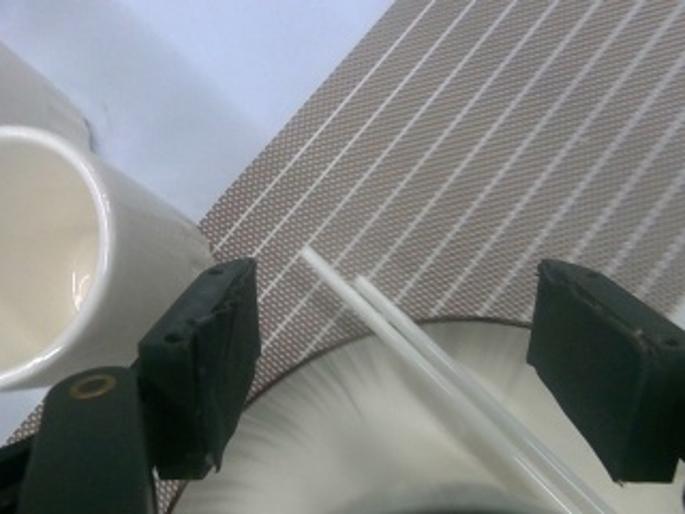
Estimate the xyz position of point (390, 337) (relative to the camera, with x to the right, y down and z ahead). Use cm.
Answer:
(1.4, 2.3, 13.3)

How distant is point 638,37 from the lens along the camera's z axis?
0.174 meters

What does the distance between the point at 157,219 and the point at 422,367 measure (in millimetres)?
89

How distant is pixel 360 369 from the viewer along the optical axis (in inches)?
5.54

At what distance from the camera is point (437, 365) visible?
14.4 centimetres

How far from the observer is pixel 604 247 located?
163mm

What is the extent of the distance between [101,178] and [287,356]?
3.42 inches

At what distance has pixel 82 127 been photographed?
0.595 ft

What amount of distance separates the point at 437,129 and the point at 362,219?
1.77 inches

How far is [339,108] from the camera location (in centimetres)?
18.1

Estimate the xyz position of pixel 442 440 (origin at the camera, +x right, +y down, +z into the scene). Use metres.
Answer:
(0.033, 0.061, 0.153)

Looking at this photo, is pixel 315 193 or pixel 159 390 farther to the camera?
pixel 315 193

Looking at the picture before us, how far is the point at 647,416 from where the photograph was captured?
0.068m

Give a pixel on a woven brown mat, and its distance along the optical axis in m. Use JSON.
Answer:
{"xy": [542, 138], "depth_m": 0.172}

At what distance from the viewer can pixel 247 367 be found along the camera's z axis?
91 millimetres

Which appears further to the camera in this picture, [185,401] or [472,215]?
[472,215]

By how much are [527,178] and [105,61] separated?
6.92 inches

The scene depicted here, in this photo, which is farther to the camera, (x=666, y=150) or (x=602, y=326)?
(x=666, y=150)
